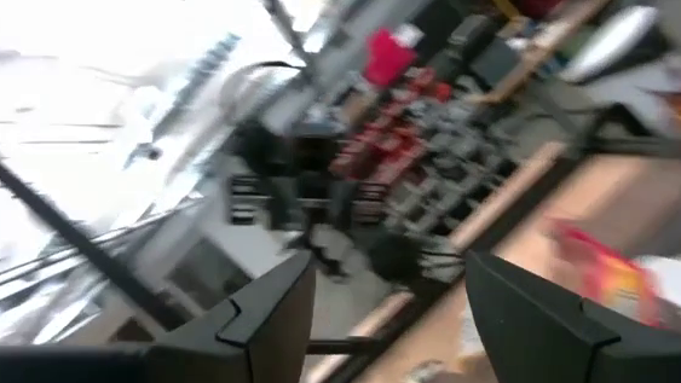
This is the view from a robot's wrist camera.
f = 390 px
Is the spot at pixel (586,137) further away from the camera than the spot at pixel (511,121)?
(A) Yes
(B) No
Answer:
B
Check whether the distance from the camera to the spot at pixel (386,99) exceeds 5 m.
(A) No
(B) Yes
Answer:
A
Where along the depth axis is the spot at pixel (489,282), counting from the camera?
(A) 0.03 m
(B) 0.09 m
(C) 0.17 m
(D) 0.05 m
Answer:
B
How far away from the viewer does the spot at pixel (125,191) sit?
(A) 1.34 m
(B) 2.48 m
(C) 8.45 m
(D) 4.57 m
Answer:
D
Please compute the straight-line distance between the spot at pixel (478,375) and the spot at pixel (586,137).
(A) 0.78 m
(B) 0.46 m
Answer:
B
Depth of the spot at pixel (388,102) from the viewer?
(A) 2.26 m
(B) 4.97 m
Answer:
A
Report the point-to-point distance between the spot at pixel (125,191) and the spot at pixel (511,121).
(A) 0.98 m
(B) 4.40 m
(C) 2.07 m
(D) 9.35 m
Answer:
B
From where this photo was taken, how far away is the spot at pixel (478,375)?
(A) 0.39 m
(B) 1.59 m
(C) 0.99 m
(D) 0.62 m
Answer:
A
